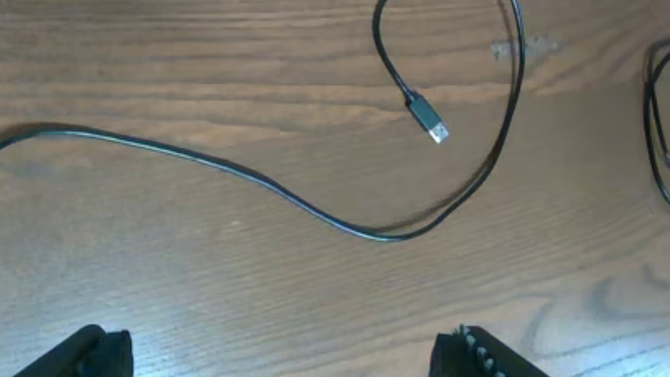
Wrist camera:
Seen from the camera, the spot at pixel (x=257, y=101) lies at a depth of 37 centimetres.
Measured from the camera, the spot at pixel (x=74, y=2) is 31 centimetres away.
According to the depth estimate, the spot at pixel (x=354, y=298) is 40 centimetres from the camera.
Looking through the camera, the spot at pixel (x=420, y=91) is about 44 centimetres away.
